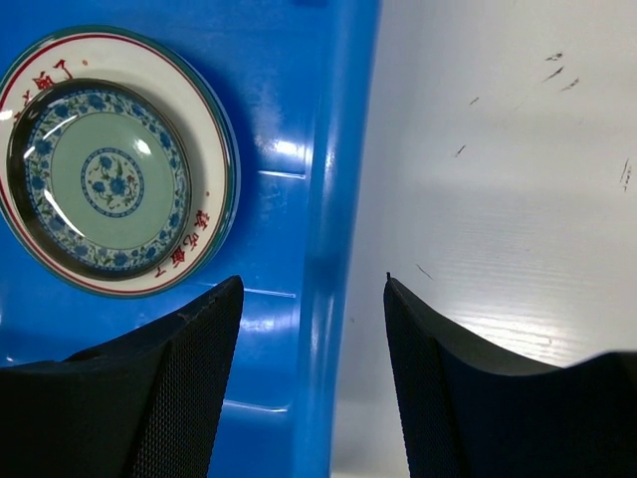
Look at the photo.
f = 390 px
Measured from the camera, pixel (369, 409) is 34.3 centimeters away.
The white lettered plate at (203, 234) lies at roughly 29.1 centimeters from the camera.
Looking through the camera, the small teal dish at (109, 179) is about 29.9 centimeters away.
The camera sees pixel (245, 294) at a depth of 33.0 centimeters.
